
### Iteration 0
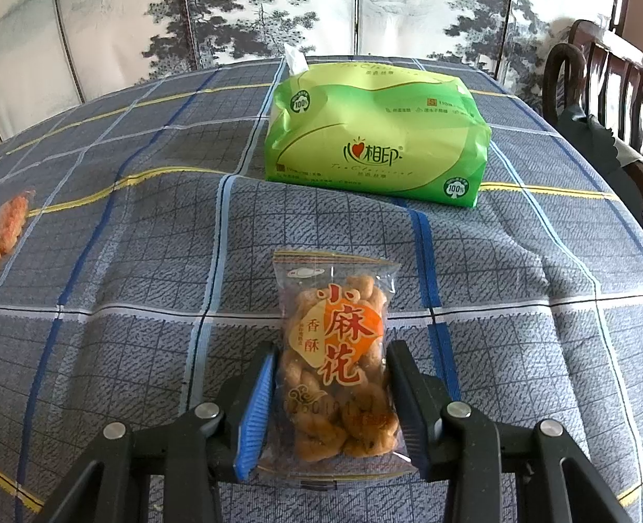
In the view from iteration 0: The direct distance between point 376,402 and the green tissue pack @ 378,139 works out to 13.0 centimetres.

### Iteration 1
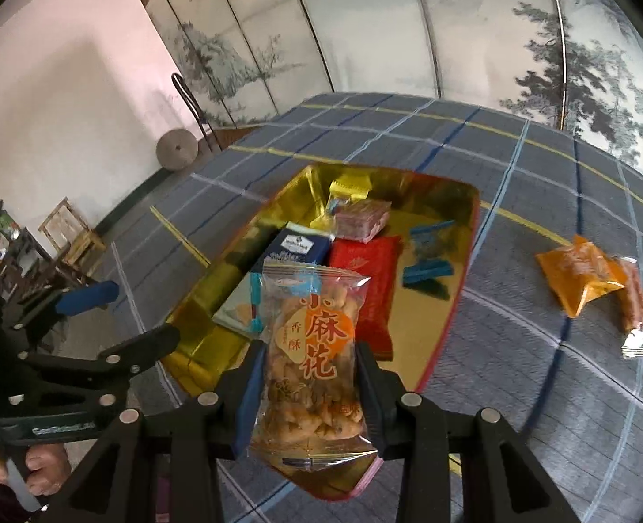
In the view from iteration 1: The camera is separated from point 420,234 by 20.8 centimetres.
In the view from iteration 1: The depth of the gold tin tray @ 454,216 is 21.9 centimetres.

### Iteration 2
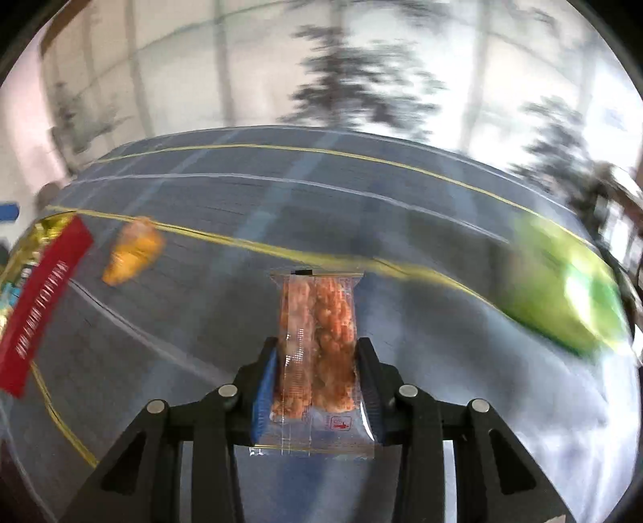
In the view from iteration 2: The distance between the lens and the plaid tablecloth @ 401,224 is 22.3 centimetres.
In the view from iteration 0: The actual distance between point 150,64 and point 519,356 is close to 111.1 centimetres.
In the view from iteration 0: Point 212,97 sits 33.0 centimetres from the camera.
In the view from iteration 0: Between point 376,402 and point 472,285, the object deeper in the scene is point 472,285.
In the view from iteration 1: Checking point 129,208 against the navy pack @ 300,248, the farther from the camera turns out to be point 129,208.
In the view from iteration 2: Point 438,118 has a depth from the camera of 67.6 centimetres.
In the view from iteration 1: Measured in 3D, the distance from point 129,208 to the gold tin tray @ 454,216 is 317.1 centimetres.
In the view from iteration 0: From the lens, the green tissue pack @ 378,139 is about 16.2 centimetres away.
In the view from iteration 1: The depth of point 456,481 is 10.4 centimetres.
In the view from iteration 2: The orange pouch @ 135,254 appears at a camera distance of 17.4 centimetres.
